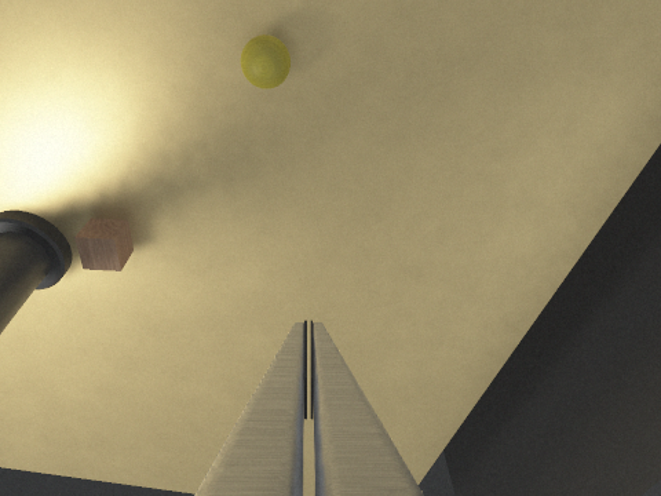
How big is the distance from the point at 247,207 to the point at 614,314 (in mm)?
511

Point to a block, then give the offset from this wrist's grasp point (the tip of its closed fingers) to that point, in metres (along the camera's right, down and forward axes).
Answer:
(105,244), offset (-0.211, -0.030, 0.286)

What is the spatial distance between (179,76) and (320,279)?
9.77 inches

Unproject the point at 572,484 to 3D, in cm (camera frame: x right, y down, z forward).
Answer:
(32.7, 32.1, 62.1)

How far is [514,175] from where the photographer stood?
17.08 inches

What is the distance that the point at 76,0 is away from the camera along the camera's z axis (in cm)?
33.5

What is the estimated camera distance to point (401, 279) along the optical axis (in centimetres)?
49.7

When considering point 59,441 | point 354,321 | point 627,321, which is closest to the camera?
point 354,321

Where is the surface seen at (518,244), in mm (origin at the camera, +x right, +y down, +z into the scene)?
(197, -4, 478)

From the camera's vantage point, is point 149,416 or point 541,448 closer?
point 149,416

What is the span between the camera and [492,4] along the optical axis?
1.158ft

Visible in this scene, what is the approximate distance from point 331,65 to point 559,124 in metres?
0.213

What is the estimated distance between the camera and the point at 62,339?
53.0cm

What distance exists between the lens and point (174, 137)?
398mm

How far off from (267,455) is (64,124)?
411 millimetres

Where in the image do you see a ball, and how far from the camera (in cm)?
(265, 61), 33.0 cm

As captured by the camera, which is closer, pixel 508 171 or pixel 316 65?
pixel 316 65

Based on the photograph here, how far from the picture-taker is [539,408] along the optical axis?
71.2 centimetres

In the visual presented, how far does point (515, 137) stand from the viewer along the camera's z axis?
1.355 ft
